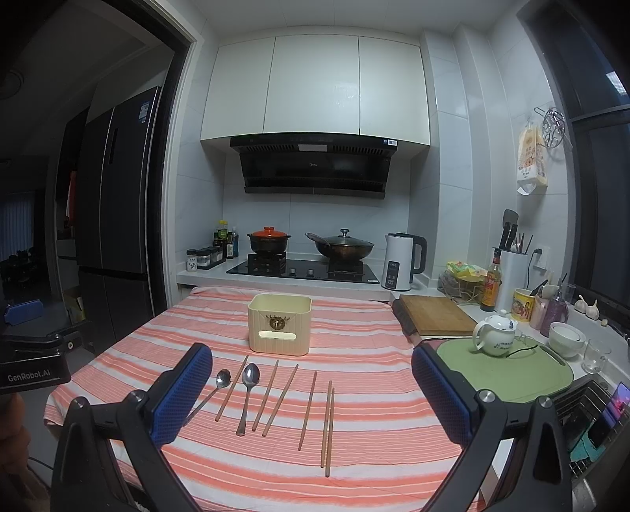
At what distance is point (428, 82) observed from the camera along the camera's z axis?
35.03 inches

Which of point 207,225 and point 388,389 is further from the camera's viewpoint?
point 207,225

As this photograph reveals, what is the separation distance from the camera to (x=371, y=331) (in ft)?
2.46

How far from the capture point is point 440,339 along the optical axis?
57.0 cm

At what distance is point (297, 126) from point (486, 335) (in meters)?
1.19

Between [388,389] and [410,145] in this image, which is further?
[410,145]

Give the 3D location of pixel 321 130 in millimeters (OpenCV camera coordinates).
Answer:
(50, -709, 1068)

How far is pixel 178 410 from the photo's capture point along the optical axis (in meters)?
0.07

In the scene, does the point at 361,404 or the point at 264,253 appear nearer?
the point at 361,404

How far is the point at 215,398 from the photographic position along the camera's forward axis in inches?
16.39

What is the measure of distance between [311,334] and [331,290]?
1.083 ft

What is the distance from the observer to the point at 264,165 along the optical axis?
1317 mm

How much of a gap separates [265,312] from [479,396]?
54.8 cm

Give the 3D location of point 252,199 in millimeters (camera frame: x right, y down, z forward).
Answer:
(-398, -489, 1552)

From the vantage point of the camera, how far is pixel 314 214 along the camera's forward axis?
5.054 feet

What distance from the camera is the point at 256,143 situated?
1119 millimetres

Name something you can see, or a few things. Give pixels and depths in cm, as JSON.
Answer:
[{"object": "teapot", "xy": [497, 332], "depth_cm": 42.3}, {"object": "cream utensil holder", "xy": [279, 322], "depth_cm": 58.4}, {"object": "wooden cutting board", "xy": [435, 315], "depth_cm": 69.2}, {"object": "white kettle", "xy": [401, 260], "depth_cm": 97.3}]

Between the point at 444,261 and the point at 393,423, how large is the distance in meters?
0.90
